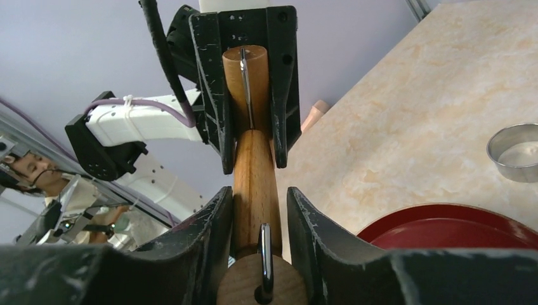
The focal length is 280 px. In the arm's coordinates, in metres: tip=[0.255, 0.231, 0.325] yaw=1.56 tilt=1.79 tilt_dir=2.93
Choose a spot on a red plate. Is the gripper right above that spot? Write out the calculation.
Red plate: at (441, 225)
Where the gripper would land: (261, 192)
Offset right in the image ≈ 0.062 m
Offset up in the image ≈ 0.148 m, ignoring height (the point only appears below the landing spot because of the viewpoint)
Image right, in the arm's axes = (cos(yaw), sin(yaw)) = (cos(1.56), sin(1.56)) = (0.011, 1.000)
Image up, in the arm's axes = (-sin(yaw), cos(yaw)) = (-1.000, 0.011)
Move = offset right · image right + offset up · image up = 0.062 · (0.011, 1.000) + 0.148 · (-1.000, 0.011) = (-0.147, 0.064) m
New position = tip + move = (0.255, 0.231) + (-0.147, 0.064) = (0.108, 0.295) m
Length of the move = √((-0.147)² + 0.064²) = 0.160 m
Lined up (within 0.02 m)? 0.160 ≥ 0.02, so no
